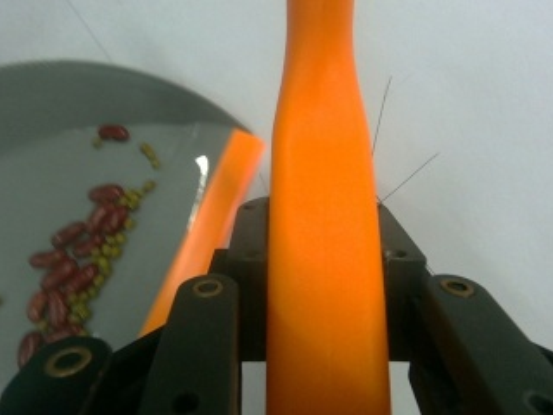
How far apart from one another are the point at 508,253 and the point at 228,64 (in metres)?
0.172

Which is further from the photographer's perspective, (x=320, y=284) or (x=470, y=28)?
(x=470, y=28)

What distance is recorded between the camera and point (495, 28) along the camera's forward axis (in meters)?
0.217

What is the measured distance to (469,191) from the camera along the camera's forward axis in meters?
0.177

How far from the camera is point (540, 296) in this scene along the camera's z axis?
0.155 m

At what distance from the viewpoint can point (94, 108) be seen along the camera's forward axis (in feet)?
0.681

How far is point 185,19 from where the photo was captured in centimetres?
23.2

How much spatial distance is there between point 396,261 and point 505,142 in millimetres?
148

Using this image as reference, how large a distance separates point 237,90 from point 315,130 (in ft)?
0.438

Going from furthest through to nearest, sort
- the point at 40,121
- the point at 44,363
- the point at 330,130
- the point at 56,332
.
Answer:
the point at 40,121 > the point at 56,332 > the point at 330,130 > the point at 44,363

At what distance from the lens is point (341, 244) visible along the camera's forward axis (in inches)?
2.98

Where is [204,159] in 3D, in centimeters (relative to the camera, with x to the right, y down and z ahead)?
(-3.6, -2.4, 19.0)

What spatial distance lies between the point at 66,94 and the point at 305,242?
20.0cm

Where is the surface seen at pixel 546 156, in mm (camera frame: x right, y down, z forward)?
(132, -25, 182)

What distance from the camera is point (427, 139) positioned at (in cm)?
18.9

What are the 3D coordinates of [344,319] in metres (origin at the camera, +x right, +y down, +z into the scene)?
(0.013, 0.021, 0.070)

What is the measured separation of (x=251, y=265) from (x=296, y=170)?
23 mm

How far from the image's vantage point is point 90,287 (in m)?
0.167

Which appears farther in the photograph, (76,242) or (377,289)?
(76,242)

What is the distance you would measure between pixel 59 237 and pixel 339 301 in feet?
0.512

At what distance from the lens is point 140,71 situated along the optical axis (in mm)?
217

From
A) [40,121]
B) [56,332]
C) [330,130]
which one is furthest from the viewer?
[40,121]

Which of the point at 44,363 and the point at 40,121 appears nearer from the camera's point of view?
the point at 44,363
